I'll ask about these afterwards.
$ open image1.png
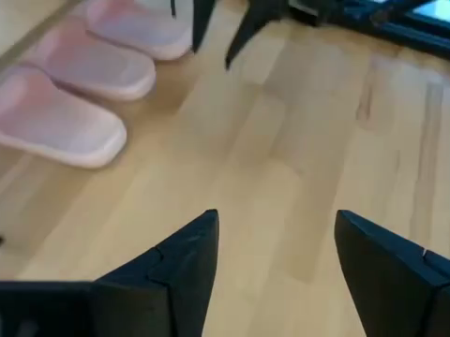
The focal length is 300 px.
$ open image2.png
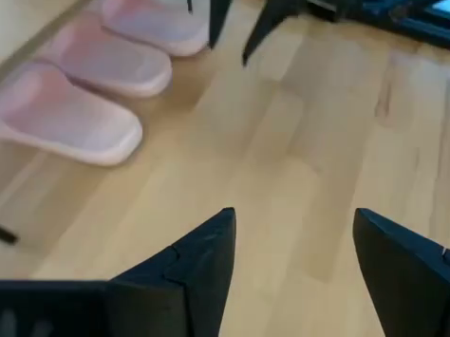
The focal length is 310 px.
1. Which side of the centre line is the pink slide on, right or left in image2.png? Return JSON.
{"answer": "left"}
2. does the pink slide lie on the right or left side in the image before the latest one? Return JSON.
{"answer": "left"}
